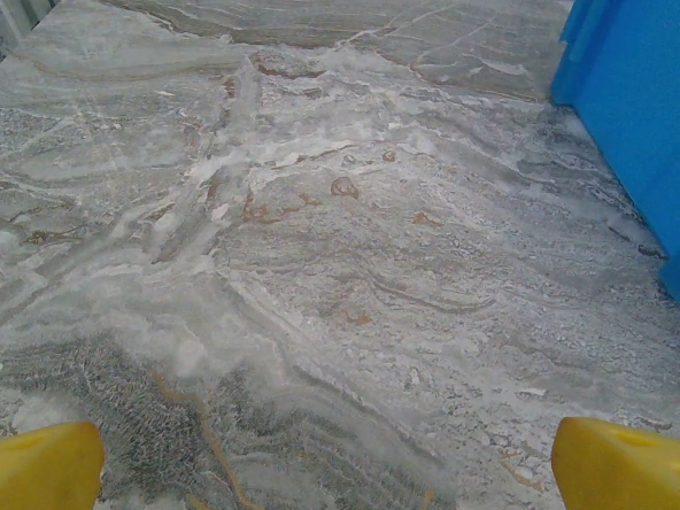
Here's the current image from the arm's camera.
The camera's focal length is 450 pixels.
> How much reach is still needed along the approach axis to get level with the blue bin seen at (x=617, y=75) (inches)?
6.7 in
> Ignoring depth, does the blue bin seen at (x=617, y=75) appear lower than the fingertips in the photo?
no
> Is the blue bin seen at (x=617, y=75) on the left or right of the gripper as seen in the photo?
right
